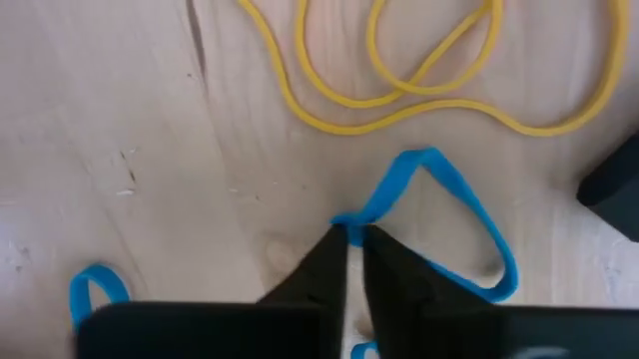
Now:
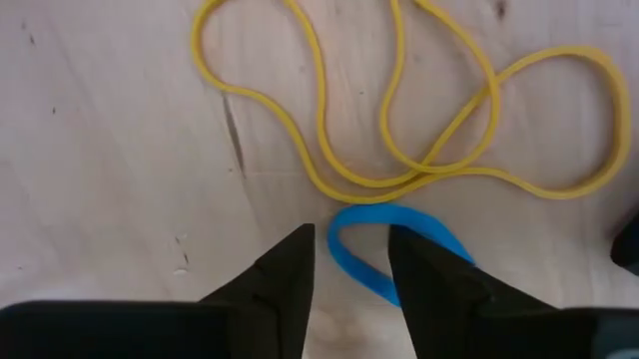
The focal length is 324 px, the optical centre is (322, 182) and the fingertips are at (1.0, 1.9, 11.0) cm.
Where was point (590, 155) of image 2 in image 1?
[577, 90]
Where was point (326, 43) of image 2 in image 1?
out of view
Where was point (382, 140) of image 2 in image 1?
[368, 54]
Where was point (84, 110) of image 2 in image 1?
out of view
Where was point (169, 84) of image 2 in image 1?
out of view
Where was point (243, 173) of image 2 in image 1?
[204, 78]
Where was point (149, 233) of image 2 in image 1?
[88, 146]
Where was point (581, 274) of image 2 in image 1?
[544, 217]
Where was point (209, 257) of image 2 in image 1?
[160, 178]
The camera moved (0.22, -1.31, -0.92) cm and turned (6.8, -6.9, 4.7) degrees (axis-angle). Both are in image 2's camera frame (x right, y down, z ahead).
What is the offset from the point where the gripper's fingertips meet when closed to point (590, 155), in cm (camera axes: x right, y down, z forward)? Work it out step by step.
Same point in image 1: (577, 90)
Lens distortion: small
Without the rotation = (577, 90) rotated by (-6.8, 6.9, -4.7) degrees = (629, 99)
Shift in y = 99 - 155 = -56 px
Pixels from centre = 99 - 182 = -83 px
Depth = (focal length * move down - pixels from centre * move ahead) / shift = (324 * (-1.31) - (-83) * (-0.92)) / (-56) = (-424.44 - 76.36) / (-56) = -500.8 / (-56) = 8.9 cm
Right of the camera = (x - centre x) * depth / focal length = (590 - 322) * 8.9 / 324 = 7.4 cm
Down from the camera = (y - centre y) * depth / focal length = (155 - 182) * 8.9 / 324 = -0.7 cm
From the fingertips = (right, down, depth) - fingertips = (7.4, -0.7, 8.9) - (1.0, 1.9, 11.0) = (6.4, -2.6, -2.1) cm
Between the fingers? no
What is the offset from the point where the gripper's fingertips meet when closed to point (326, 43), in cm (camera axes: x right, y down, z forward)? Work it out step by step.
Same point in image 1: out of view, so can't triangulate
Estimated depth ~ 9.6 cm
Right of the camera = (x - centre x) * depth / focal length = (326 - 322) * 9.6 / 324 = 0.1 cm
Down from the camera = (y - centre y) * depth / focal length = (43 - 182) * 9.6 / 324 = -4.1 cm
From the fingertips = (right, down, depth) - fingertips = (0.1, -4.1, 9.6) - (1.0, 1.9, 11.0) = (-0.9, -6.0, -1.4) cm
Between the fingers? no
